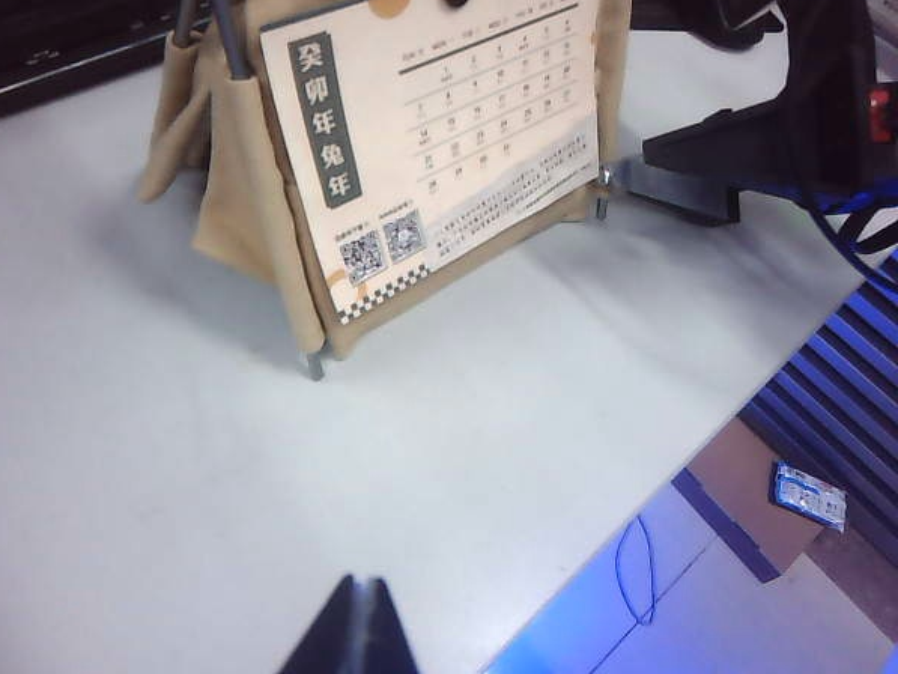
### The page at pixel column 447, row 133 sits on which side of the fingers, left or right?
Right

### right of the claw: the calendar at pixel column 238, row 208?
Nope

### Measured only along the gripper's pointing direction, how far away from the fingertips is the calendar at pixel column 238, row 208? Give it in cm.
17.2 centimetres

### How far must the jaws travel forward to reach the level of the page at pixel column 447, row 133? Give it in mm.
211 millimetres

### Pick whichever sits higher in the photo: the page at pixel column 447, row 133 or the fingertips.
The page at pixel column 447, row 133

